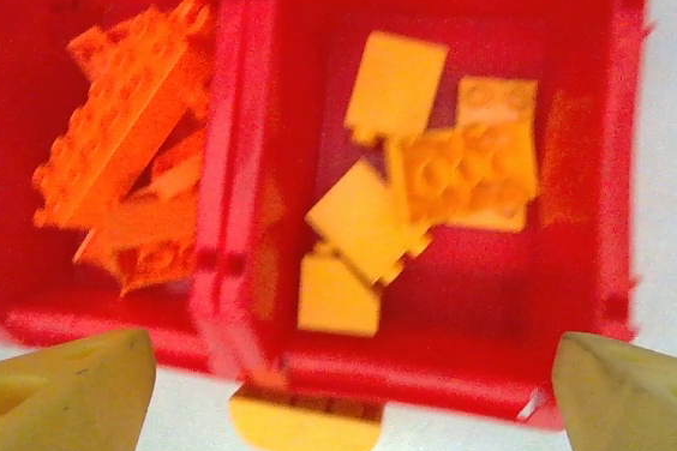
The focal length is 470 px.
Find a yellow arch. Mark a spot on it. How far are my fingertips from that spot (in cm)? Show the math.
Where the fingertips would meet: pixel (355, 354), depth ~ 9.4 cm
Yellow arch: pixel (306, 428), depth ~ 18.9 cm
Forward = object depth - fingertip depth = 18.9 - 9.4 = 9.5 cm
Right of the fingertips ~ -1.8 cm
Down from the fingertips ~ 6.4 cm
Straight-line distance = sqrt(forward**2 + right**2 + down**2) = sqrt(9.5**2 + (-1.8)**2 + 6.4**2) = 11.6 cm
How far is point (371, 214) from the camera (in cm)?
18.4
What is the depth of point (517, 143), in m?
0.183
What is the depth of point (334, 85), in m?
0.222
